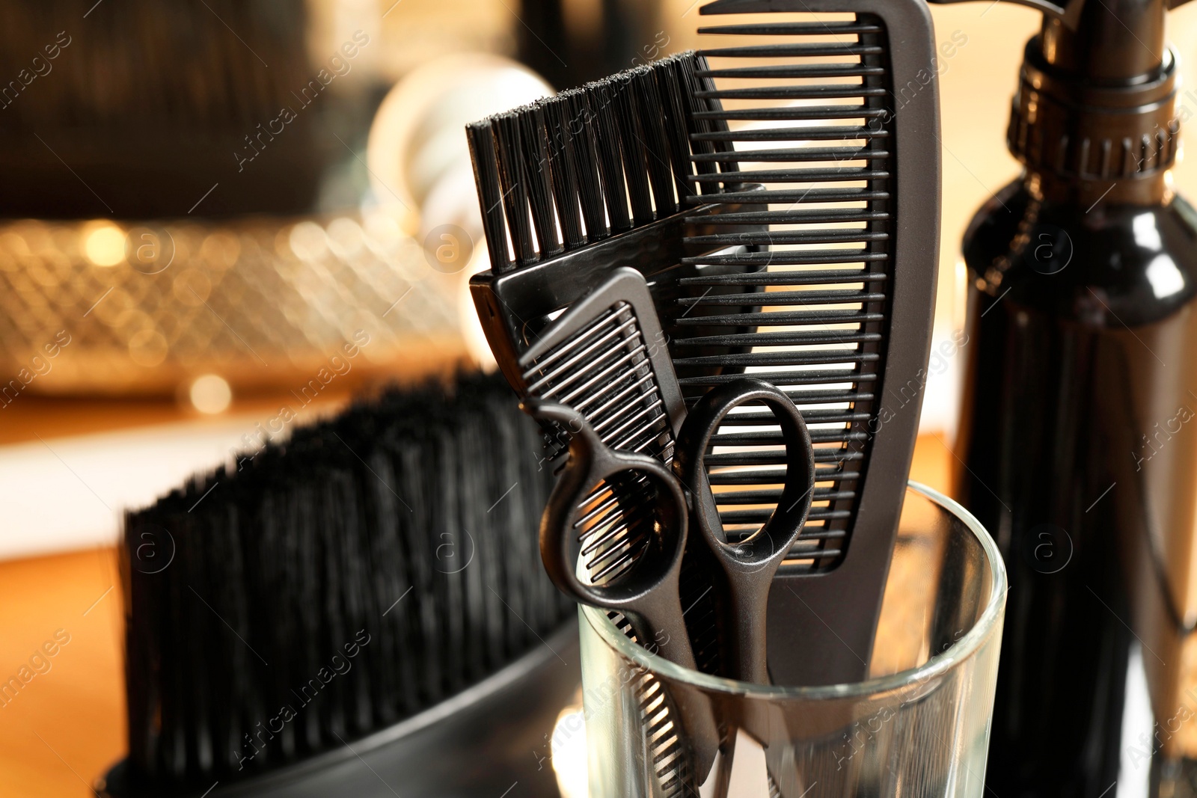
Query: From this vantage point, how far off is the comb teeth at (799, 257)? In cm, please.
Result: About 32.1 centimetres
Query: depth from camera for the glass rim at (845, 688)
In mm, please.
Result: About 289 millimetres
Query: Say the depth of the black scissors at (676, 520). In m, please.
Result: About 0.293 metres
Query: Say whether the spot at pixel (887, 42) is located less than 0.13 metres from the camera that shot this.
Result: No
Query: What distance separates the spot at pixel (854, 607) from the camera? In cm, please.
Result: About 33.5 centimetres
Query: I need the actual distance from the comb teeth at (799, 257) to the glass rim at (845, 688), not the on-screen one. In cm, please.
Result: About 7.9 centimetres
